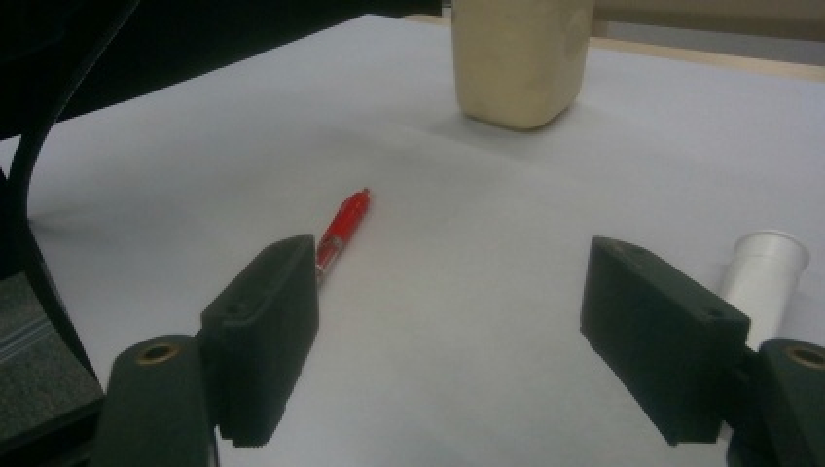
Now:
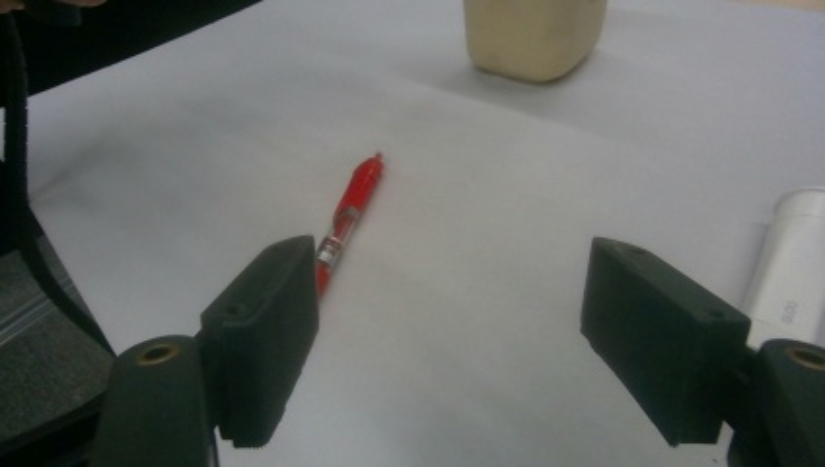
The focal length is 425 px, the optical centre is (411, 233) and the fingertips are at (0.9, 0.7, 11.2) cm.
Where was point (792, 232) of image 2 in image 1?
[747, 270]
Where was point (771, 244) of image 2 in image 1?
[728, 281]
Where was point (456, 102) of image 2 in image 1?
[443, 145]
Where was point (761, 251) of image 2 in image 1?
[720, 289]
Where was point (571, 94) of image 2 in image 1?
[552, 141]
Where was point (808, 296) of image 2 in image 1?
[759, 330]
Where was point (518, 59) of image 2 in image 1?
[503, 107]
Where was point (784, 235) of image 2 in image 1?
[739, 272]
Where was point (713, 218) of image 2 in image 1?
[677, 257]
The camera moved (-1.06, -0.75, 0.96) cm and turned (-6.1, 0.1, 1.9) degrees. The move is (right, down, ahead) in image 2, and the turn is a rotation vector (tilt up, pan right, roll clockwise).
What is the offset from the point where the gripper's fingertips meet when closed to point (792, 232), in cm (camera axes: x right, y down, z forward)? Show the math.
In image 1: (747, 270)
Lens distortion: small
Without the rotation = (747, 270) rotated by (6.1, -0.1, -1.9) degrees = (745, 214)
Parallax in x = 745 - 792 = -47 px
Pixels from centre = 745 - 411 = 334 px
Depth = (focal length × move right - pixels from centre × move ahead) / parallax = (425 × (-1.06) - 334 × 0.96) / (-47) = (-450.5 - 320.64) / (-47) = -771.14 / (-47) = 16.4 cm
Right of the camera ≈ 14.9 cm
Down from the camera ≈ 0.0 cm
Offset = (right, down, depth) - fingertips = (14.9, 0.0, 16.4) - (0.9, 0.7, 11.2) = (14.0, -0.7, 5.2) cm
Is that point where the fingertips would close? no
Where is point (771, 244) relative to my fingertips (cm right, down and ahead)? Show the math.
In image 1: (728, 281)
Lens distortion: small
Without the rotation = (728, 281) rotated by (6.1, -0.1, -1.9) degrees = (726, 225)
Parallax in x = 726 - 771 = -45 px
Pixels from centre = 726 - 411 = 315 px
Depth = (focal length × move right - pixels from centre × move ahead) / parallax = (425 × (-1.06) - 315 × 0.96) / (-45) = (-450.5 - 302.4) / (-45) = -752.9 / (-45) = 16.7 cm
Right of the camera ≈ 14.3 cm
Down from the camera ≈ 0.4 cm
Offset = (right, down, depth) - fingertips = (14.3, 0.4, 16.7) - (0.9, 0.7, 11.2) = (13.4, -0.3, 5.5) cm
Is that point where the fingertips would close? no
